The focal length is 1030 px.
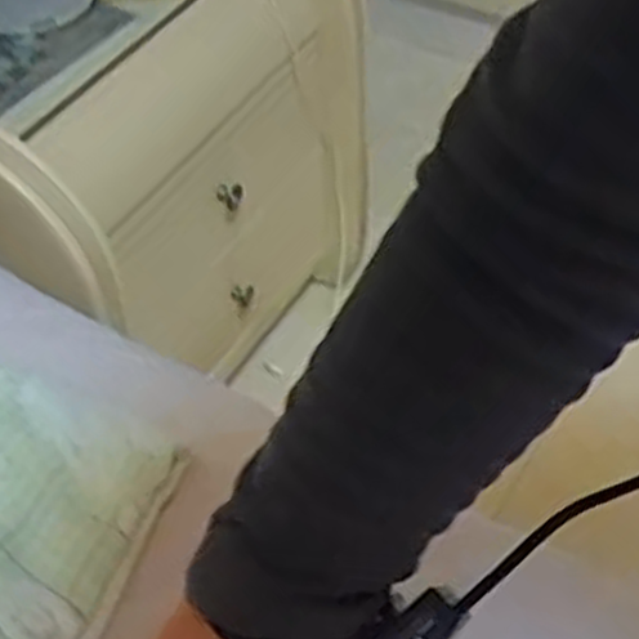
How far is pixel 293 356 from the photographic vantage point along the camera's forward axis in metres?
1.313

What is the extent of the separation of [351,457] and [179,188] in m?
0.679

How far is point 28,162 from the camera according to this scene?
0.843 metres

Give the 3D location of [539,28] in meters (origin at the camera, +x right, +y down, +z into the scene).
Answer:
(0.061, -0.080, 0.294)

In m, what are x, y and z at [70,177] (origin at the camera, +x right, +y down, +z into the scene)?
(-0.203, -0.114, 0.867)

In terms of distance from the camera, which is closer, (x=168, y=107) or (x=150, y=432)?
(x=150, y=432)

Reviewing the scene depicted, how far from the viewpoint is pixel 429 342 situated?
0.322 meters

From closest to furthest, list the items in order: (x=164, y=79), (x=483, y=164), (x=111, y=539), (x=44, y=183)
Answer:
(x=483, y=164) < (x=111, y=539) < (x=44, y=183) < (x=164, y=79)

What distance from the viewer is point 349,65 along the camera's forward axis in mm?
1154

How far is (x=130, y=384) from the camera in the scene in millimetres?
633

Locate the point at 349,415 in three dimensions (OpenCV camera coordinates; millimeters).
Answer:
(10, 31, 335)

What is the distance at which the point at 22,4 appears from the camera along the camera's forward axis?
0.914 metres

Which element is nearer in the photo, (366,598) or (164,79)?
(366,598)

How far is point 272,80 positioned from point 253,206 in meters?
0.129

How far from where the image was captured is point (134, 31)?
931 millimetres

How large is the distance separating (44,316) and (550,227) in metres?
0.474

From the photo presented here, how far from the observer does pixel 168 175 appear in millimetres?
953

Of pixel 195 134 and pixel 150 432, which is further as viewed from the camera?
pixel 195 134

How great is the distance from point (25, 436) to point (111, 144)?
0.376 meters

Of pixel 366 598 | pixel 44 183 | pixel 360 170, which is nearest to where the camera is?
pixel 366 598

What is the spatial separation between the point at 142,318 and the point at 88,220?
131mm

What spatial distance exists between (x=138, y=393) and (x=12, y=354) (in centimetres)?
8.4

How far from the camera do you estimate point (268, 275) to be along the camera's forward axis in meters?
1.197
